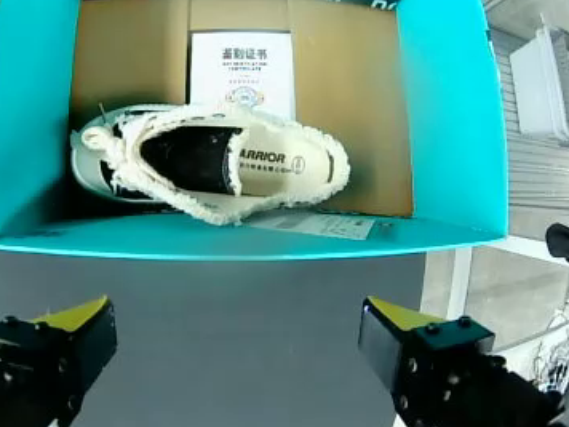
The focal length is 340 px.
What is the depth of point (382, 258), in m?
0.351
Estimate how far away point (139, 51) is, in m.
0.342
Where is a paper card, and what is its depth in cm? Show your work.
Position in the image: (242, 71)
Edges: (189, 74), (293, 74)
Apparent size = 293 - 189 = 104 px
Real size ~ 11.2 cm
Depth = focal length * real size / apparent size = 340 * 11.2 / 104 = 36.6 cm
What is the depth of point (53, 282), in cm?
34.8
